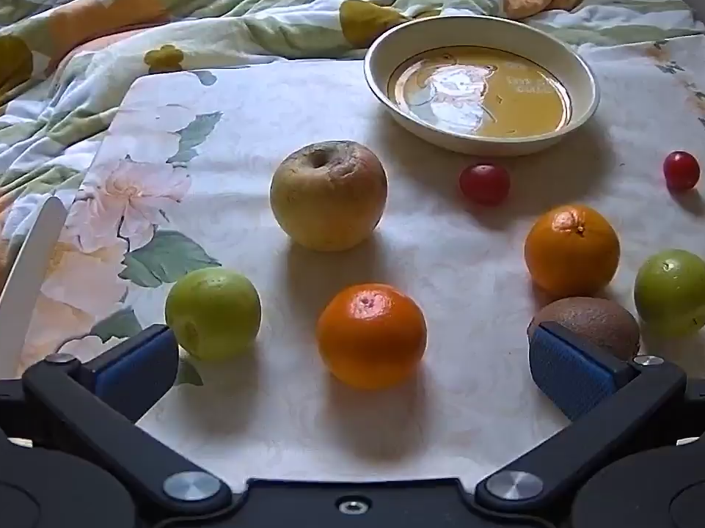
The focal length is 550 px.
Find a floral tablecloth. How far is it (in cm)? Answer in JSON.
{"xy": [449, 411], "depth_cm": 26.6}
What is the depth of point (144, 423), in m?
0.26
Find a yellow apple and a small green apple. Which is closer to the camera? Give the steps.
Yellow apple: at (329, 196), depth ≈ 30.6 cm
Small green apple: at (212, 312), depth ≈ 26.7 cm
Comparison: 26.7 < 30.6
Closer to the camera: small green apple
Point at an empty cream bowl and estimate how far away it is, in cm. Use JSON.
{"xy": [483, 85], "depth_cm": 45.8}
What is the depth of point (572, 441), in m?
0.07
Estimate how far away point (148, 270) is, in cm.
33.7
